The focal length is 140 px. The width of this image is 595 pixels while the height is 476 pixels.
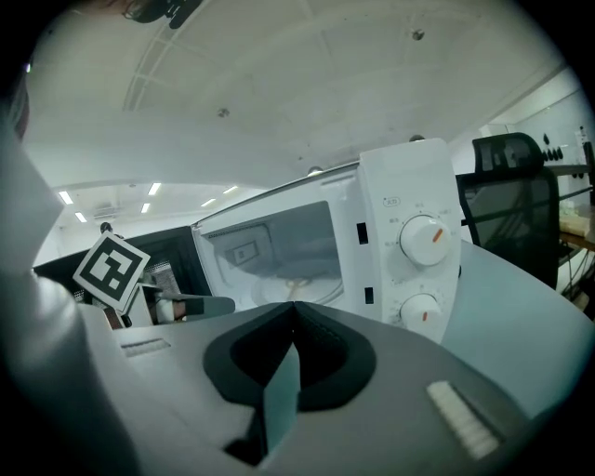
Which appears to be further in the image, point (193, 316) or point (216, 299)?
point (216, 299)

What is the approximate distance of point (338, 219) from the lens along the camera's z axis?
0.511 ft

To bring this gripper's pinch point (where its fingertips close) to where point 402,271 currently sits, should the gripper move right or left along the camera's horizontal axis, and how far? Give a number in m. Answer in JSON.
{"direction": "right", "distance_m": 0.103}

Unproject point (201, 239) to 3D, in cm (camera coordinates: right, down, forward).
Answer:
(-21.3, 0.8, 28.4)

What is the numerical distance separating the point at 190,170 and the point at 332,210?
285.5cm

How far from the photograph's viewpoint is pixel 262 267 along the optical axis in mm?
479

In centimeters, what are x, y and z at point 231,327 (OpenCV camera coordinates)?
(-3.5, 5.0, 6.5)

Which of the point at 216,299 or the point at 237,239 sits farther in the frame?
the point at 237,239

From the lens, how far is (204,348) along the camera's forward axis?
46 millimetres

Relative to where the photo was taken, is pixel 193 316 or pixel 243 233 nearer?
pixel 193 316

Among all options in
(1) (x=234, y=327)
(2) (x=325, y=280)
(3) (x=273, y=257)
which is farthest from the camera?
(3) (x=273, y=257)

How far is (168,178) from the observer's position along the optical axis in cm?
172.5

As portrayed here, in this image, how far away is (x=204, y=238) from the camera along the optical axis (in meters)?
0.290

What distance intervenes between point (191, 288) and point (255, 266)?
0.219m

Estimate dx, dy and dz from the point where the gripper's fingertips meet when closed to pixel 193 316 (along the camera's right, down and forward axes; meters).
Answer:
(-0.109, 0.039, 0.020)

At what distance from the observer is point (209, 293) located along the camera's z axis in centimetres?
28.9

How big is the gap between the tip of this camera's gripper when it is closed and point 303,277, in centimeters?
27.6

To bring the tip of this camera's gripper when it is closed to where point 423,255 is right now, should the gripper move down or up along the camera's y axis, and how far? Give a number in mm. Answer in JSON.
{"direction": "up", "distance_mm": 38}

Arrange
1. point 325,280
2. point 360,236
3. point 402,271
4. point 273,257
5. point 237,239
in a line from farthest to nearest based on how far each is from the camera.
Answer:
point 273,257 → point 237,239 → point 325,280 → point 360,236 → point 402,271

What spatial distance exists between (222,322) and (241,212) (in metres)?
0.176

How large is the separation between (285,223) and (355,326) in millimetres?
445

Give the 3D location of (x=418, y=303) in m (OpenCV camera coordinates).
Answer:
(0.115, 0.063, 0.100)

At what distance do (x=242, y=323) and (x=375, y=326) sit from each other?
0.076 meters

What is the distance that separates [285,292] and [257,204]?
22.2 centimetres

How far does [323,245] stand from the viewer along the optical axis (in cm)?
45.7

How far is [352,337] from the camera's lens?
6.0cm

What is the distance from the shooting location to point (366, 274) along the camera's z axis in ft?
0.504
